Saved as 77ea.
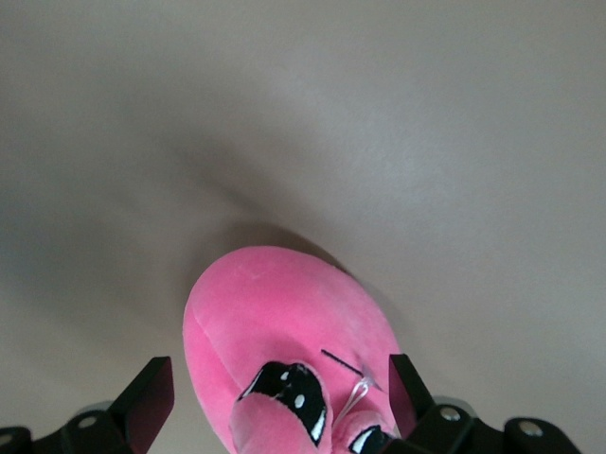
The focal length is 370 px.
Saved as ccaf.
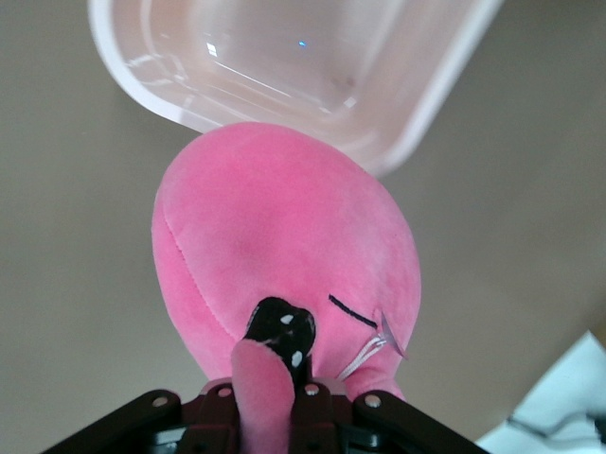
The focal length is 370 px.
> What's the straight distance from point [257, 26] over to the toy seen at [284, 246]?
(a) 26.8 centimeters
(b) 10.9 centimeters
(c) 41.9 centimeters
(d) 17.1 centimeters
a
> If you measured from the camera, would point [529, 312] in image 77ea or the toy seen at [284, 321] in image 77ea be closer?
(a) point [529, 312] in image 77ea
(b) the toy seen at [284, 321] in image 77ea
b
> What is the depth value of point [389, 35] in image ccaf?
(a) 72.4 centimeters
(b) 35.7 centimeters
b
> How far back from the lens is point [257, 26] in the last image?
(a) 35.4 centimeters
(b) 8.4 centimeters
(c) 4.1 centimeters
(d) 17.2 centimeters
a
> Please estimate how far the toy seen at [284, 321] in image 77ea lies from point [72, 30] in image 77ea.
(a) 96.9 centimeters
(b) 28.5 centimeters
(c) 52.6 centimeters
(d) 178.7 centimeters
b
